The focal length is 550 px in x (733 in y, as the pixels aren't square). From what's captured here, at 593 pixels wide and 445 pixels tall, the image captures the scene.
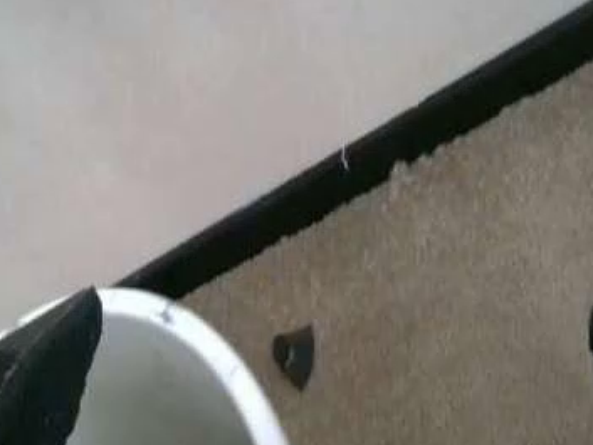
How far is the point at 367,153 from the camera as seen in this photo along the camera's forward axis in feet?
1.784

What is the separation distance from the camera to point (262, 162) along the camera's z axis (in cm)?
52.9

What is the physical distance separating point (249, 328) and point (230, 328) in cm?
2.2

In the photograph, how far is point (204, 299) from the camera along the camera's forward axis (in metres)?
0.592

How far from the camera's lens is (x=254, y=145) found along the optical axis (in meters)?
0.516

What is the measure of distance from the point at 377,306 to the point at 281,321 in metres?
0.098

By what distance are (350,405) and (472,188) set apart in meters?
0.194

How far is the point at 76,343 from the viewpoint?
0.100 m

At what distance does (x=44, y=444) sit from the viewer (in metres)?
0.088

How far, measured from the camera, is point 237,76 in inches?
18.47

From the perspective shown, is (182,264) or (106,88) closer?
(106,88)

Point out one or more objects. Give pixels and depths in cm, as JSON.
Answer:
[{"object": "carpet", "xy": [503, 326], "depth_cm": 46.2}]

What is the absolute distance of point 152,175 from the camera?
50.5 cm

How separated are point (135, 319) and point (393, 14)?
328 mm

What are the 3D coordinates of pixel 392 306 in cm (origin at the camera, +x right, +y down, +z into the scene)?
(8.8, 5.9, 50.5)

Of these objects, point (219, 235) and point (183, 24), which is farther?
point (219, 235)

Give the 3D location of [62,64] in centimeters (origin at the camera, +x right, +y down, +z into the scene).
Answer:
(-18.1, -9.1, 42.5)

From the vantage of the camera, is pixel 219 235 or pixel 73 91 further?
pixel 219 235
